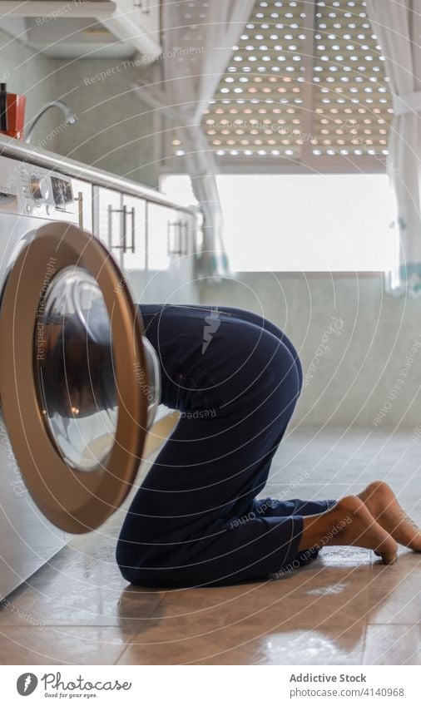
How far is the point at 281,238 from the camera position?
12.8 feet

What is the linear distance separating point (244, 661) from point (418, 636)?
30cm

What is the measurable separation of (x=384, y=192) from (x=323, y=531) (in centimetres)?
221

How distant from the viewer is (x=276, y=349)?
66.3 inches

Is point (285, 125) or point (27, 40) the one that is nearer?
point (27, 40)

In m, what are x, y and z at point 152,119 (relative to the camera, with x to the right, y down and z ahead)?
(-0.23, -0.94, 3.71)

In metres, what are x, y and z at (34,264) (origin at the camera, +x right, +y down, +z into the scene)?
(-0.27, -0.14, 1.43)

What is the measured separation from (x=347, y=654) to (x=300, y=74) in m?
2.85

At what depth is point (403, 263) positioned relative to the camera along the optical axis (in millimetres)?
3535

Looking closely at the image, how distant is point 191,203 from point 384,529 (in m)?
2.11

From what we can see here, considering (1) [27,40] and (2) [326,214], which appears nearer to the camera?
(1) [27,40]

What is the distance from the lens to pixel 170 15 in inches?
143

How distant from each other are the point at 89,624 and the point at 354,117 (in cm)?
266

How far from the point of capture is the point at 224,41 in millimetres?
3566

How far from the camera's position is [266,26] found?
3695mm

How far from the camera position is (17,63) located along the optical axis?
3189mm

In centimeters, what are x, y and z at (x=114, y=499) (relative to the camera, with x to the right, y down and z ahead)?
(-13, 20, 127)

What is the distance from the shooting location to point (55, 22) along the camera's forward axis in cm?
310

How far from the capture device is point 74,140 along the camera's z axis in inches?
144

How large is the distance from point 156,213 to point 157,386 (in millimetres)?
1724
